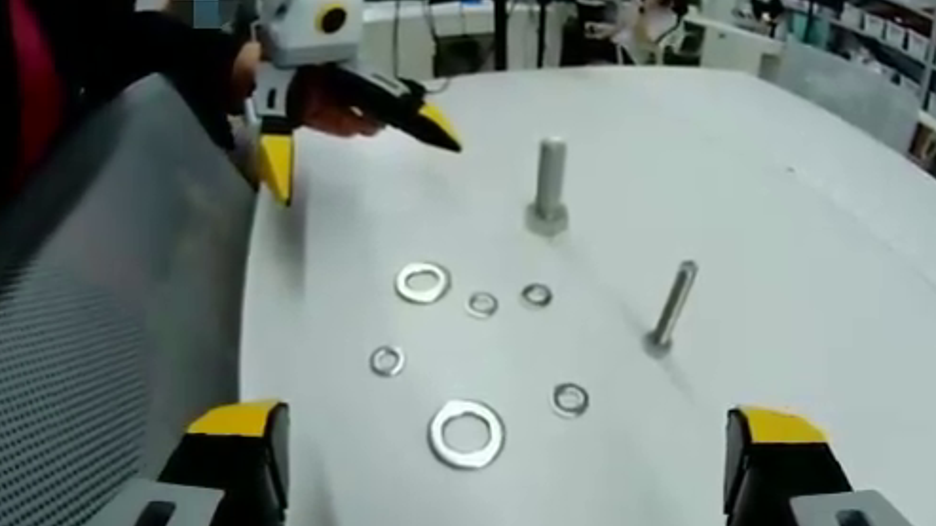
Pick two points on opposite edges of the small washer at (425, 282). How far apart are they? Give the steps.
Physical size ≈ 3.4 cm
Edge pixels: (395, 282), (449, 282)
Size in pixels = 449 - 395 = 54 px
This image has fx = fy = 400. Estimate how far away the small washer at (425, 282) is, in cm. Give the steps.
Distance from the camera = focal length * physical size / size in pixels = 400 * 3.4 / 54 = 25.2 cm
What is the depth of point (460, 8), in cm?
167.4
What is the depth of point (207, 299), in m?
0.23
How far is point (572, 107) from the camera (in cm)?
53.3
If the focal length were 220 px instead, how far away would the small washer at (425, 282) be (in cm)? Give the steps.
Distance from the camera = focal length * physical size / size in pixels = 220 * 3.4 / 54 = 13.9 cm
